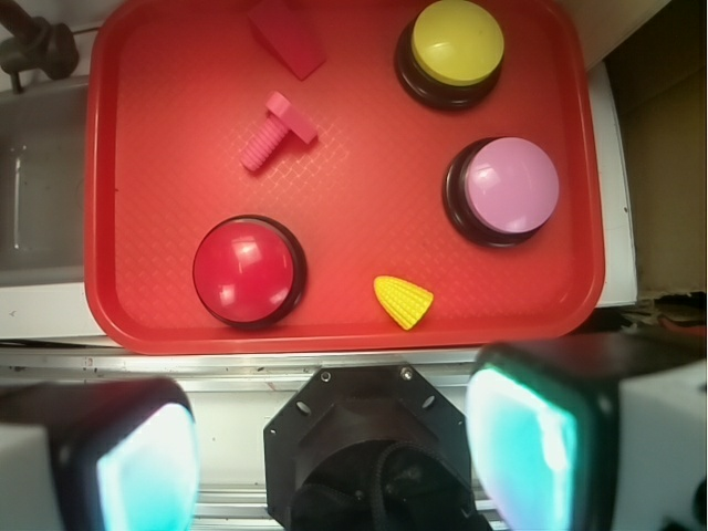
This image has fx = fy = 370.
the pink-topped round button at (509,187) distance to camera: 26.8 cm
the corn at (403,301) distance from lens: 27.1 cm
